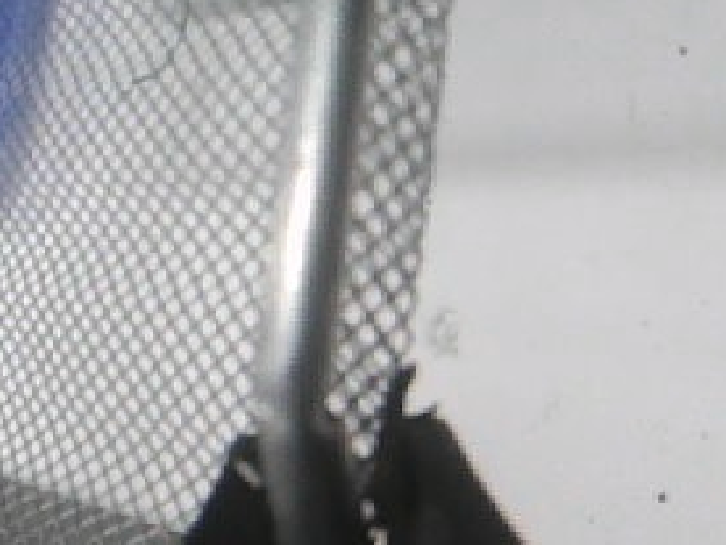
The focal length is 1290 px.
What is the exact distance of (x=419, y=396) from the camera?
0.854 ft

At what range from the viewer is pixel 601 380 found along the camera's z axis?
228mm

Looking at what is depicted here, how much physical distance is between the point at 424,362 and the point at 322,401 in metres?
0.160

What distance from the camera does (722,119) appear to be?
0.217 meters

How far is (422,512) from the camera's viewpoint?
9.7 centimetres

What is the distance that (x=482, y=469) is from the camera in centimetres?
24.5

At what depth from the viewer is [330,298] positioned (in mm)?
95

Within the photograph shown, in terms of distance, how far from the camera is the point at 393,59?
96 millimetres

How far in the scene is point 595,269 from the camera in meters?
0.232

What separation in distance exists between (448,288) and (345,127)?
16.8 cm

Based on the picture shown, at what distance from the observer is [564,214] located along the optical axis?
0.783ft

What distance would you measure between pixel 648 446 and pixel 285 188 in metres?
0.145

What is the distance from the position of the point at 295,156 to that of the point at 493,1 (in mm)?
179

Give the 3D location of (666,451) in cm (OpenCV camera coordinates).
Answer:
(5.0, 2.9, 21.7)

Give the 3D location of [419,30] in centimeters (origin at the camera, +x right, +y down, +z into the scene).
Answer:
(0.4, -1.9, 10.0)

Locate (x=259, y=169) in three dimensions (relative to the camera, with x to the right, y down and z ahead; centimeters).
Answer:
(-2.6, -2.5, 31.7)

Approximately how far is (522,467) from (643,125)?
2.56 inches
